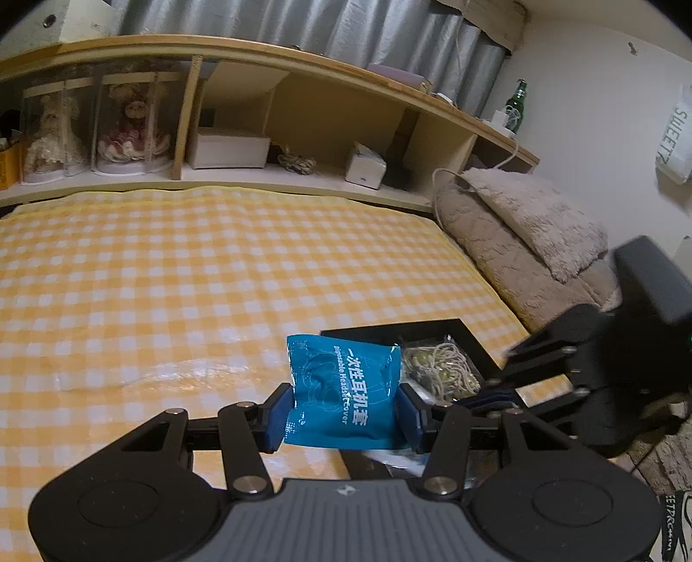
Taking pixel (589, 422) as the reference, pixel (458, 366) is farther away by 21.2 centimeters.
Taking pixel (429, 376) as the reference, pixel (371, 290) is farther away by 15.2 centimeters.
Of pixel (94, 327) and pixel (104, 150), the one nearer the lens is pixel (94, 327).
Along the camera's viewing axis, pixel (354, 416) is 13.6 centimeters out.
